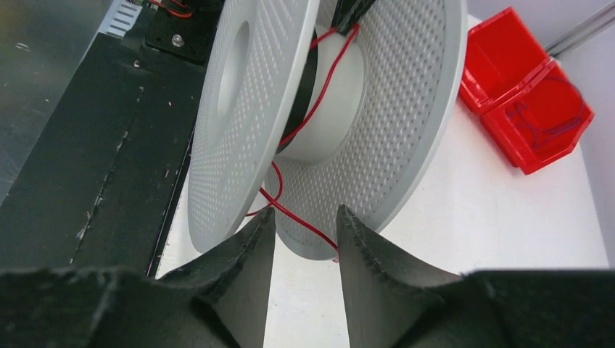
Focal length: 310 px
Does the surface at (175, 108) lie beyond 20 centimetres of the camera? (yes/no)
yes
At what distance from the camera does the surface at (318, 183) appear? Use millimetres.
178
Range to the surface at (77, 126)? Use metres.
0.308
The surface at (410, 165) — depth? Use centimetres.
12.5
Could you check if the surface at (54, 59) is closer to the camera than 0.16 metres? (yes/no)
no
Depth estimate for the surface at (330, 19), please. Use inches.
8.0
